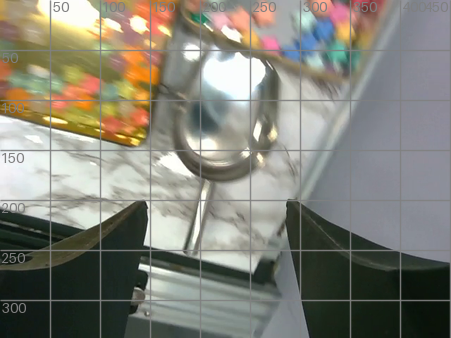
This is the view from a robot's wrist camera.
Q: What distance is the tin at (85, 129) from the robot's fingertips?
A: approx 22.4 cm
